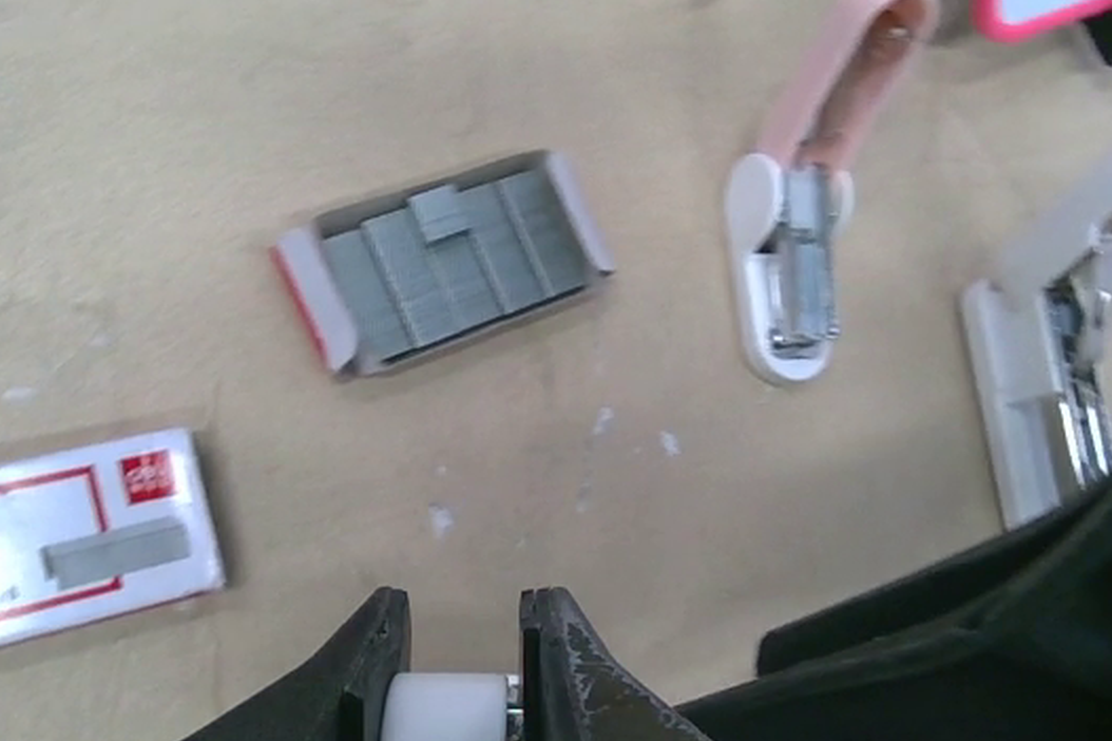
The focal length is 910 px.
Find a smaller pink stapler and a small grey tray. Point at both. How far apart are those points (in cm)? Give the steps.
Smaller pink stapler: pixel (790, 195), depth ≈ 25.9 cm
Small grey tray: pixel (458, 256), depth ≈ 23.6 cm
Offset across the image ≈ 9.6 cm
Depth offset = 25.9 − 23.6 = 2.3 cm
Total distance = √(offset across the image² + depth offset²) = √(9.6² + 2.3²) = 9.9 cm
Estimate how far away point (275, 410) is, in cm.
22.1
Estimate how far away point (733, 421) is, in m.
0.269
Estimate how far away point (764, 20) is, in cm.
29.3
